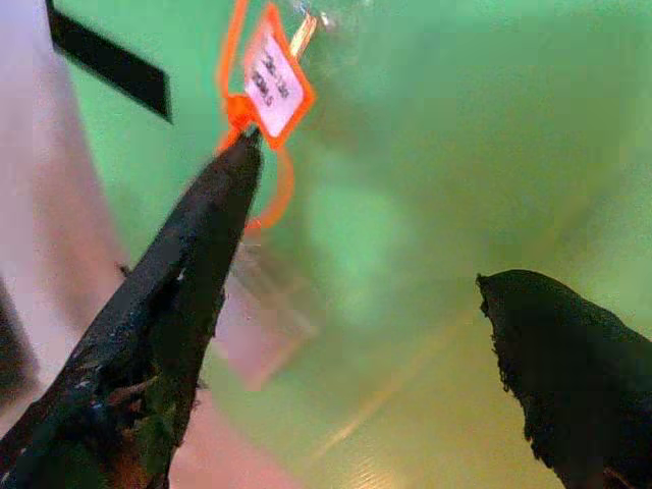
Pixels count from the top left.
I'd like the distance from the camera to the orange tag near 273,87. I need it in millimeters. 92 mm
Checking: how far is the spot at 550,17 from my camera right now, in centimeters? 8 cm
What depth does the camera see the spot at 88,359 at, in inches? 2 in
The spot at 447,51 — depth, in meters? 0.09 m
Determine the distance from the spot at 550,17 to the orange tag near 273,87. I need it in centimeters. 6 cm
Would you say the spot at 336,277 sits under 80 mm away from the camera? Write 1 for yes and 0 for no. 0
